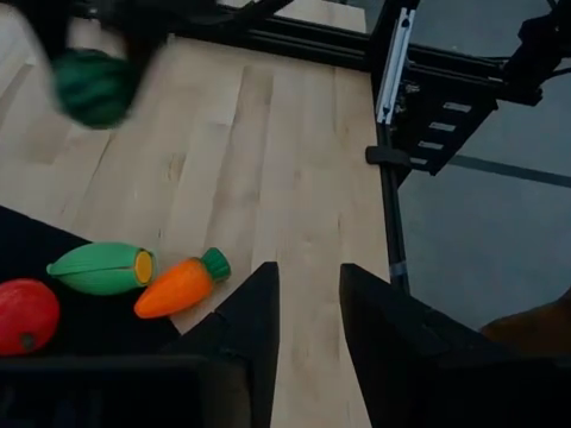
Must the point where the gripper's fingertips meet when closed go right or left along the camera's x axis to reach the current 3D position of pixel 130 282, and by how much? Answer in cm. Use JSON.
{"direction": "left", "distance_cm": 14.0}

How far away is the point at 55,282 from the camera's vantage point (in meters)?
0.343

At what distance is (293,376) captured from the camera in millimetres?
349

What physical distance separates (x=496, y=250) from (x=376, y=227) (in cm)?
135.0

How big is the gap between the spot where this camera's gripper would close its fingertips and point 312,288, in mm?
296

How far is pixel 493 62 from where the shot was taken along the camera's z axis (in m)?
0.658

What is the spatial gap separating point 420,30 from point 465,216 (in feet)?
4.342

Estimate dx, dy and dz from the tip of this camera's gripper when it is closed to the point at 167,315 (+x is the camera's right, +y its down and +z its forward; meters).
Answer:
(-0.116, 0.073, 0.237)

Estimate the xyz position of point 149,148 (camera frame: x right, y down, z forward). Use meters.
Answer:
(-0.163, -0.079, 0.455)

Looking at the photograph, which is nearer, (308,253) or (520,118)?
(308,253)

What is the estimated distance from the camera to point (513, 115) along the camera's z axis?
2.098 m

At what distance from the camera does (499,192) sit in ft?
5.770

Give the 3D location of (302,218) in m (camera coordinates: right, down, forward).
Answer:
(0.019, 0.005, 0.443)

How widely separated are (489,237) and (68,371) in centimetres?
179.2

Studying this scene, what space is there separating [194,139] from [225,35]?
20.9 centimetres

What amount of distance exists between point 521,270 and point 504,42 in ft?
5.482

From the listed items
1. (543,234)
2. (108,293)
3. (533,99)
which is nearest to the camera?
(108,293)

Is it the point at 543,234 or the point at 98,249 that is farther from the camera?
the point at 543,234

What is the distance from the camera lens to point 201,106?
1.668 ft

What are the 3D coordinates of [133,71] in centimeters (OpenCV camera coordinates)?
(-11.8, -11.0, 29.5)

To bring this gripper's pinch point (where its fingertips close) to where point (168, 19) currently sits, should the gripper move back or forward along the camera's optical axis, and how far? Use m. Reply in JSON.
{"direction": "forward", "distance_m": 0.152}

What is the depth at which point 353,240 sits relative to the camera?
1.444ft

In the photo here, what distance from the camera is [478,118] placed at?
655 mm

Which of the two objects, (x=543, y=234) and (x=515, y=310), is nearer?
(x=515, y=310)

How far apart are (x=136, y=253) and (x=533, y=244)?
1.757 m

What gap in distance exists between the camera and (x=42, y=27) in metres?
0.284

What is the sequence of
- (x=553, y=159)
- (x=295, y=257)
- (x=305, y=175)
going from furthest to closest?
(x=553, y=159) > (x=305, y=175) > (x=295, y=257)
